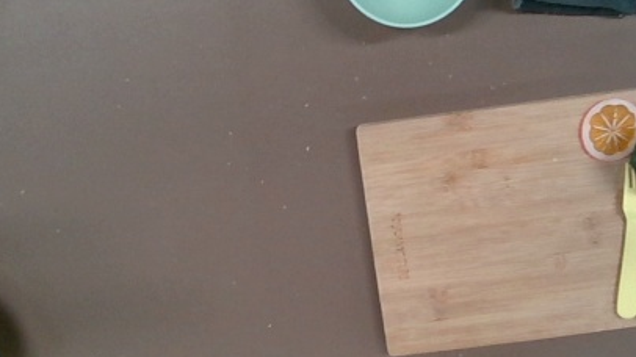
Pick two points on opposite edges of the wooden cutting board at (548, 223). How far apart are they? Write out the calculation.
True size ≈ 23.4 cm
Opposite edges: (533, 104), (563, 334)
Apparent size = √((563 − 533)² + (334 − 104)²) = 232 px
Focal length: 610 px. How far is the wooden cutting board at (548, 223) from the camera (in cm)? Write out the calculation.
Distance = focal length × true size ÷ apparent size = 610 × 23.4 ÷ 232 = 61.5 cm
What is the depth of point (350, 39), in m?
0.553
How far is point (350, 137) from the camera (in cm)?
57.5
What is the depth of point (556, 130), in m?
0.558
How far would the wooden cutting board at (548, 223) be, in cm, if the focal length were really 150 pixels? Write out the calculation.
Distance = focal length × true size ÷ apparent size = 150 × 23.4 ÷ 232 = 15.1 cm
